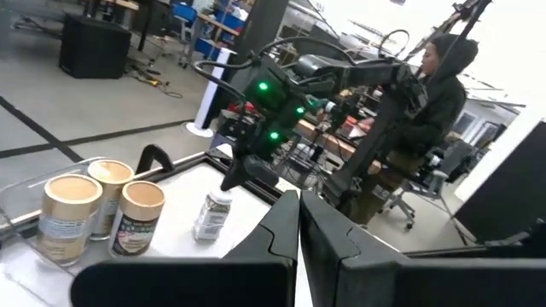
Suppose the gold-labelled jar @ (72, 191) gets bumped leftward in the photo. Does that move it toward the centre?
No.
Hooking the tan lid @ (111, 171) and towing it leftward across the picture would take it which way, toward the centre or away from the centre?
Away from the centre.
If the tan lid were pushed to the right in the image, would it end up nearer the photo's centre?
Yes.
